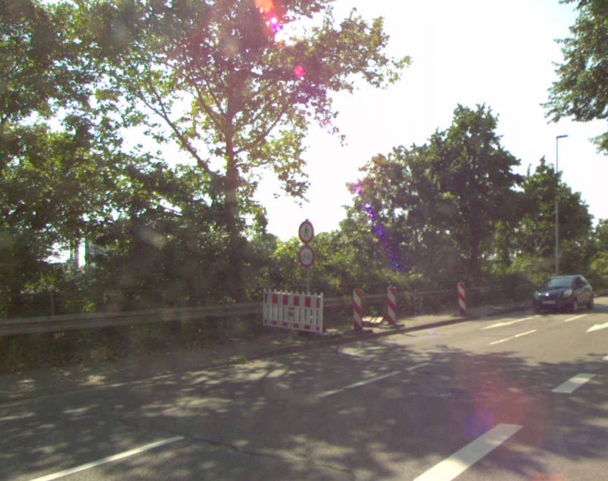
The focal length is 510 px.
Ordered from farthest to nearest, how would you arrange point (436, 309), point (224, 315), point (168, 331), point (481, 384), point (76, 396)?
point (436, 309)
point (224, 315)
point (168, 331)
point (76, 396)
point (481, 384)

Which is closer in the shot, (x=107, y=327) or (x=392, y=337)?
(x=107, y=327)

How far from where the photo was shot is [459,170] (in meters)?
25.1

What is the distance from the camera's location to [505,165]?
82.3 ft

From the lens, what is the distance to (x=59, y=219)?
13260mm

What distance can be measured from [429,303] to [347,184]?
8.71 metres

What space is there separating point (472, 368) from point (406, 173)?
18431 millimetres

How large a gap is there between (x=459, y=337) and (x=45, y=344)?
373 inches

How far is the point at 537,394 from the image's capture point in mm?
6512

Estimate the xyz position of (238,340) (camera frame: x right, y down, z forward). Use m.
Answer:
(-1.45, 2.43, 12.79)

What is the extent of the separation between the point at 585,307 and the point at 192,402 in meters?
17.3

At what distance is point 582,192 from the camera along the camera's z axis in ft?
119

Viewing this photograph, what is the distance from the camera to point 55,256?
470 inches

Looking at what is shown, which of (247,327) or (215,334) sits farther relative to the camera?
(247,327)

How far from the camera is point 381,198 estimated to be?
84.6ft

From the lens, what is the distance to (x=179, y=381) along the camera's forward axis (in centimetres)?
962

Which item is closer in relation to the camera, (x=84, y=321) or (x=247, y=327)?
(x=84, y=321)

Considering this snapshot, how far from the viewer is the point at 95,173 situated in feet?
44.8

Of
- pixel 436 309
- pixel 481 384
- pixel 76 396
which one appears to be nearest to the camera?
pixel 481 384

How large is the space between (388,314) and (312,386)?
9.84m

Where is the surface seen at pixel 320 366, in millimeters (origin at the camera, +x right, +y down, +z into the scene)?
(401, 2533, 10288)

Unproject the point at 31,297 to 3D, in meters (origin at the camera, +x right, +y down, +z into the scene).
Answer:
(-5.76, 1.31, 12.74)

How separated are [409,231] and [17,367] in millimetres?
17372
